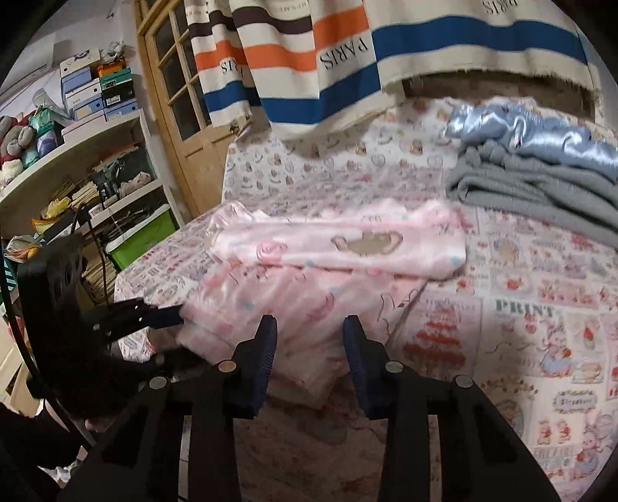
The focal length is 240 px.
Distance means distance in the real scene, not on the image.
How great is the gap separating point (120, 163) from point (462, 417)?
4.990 feet

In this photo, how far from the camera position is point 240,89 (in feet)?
1.538

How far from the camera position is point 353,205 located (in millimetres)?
324

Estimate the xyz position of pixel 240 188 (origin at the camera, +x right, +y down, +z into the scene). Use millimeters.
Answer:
(-235, -243, 753)

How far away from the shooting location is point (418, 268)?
15.3 cm

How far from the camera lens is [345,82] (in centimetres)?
37.4

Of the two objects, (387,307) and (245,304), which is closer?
(387,307)

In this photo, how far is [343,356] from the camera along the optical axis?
0.394ft

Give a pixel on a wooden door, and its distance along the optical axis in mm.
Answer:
(185, 97), 896 mm

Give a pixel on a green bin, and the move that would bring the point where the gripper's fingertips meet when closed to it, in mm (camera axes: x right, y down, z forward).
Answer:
(143, 243), offset (-899, -125, 923)

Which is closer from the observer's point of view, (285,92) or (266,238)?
(266,238)

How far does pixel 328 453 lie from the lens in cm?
9.2

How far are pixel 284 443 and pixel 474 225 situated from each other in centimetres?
25.7

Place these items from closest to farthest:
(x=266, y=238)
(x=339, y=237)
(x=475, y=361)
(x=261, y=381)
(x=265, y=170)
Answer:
(x=261, y=381), (x=475, y=361), (x=339, y=237), (x=266, y=238), (x=265, y=170)

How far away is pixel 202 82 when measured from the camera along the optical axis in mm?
475

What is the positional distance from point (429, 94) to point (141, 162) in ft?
4.642

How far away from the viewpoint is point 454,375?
0.339ft

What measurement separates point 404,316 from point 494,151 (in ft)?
0.845

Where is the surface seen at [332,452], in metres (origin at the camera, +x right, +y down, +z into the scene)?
(0.012, 0.099, 0.092)

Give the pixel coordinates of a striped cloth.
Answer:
(386, 58)
